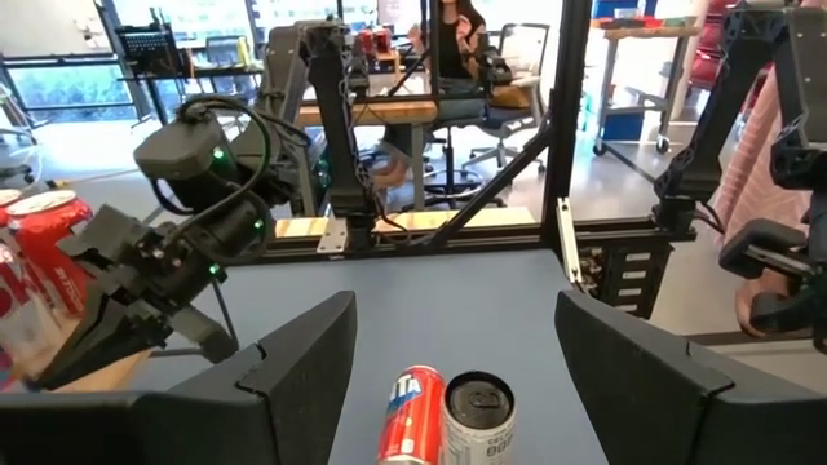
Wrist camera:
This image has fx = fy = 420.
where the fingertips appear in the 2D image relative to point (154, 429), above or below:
Above.
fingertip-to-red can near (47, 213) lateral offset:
34.2 cm to the left.
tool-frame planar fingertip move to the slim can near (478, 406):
3.5 cm to the right, 16.9 cm down.
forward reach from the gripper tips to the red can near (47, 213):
25.6 cm.
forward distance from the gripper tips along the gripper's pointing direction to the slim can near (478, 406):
15.2 cm.
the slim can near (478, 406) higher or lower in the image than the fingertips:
Lower.
